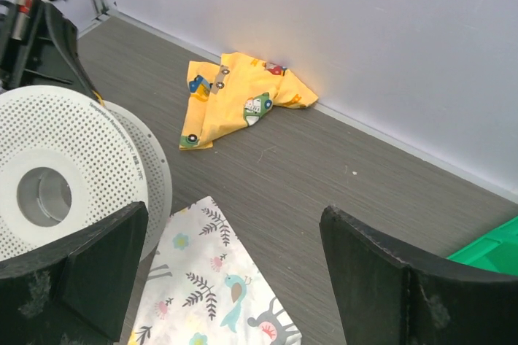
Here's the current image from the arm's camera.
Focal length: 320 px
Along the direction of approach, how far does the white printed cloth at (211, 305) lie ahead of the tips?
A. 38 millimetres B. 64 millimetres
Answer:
B
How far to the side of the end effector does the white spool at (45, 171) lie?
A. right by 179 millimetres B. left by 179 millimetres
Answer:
B
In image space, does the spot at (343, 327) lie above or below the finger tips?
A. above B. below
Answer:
B
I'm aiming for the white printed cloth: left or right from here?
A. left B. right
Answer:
A
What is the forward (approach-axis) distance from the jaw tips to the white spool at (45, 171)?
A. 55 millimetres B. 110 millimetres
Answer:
B
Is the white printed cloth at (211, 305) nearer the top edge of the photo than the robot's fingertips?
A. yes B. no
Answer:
B
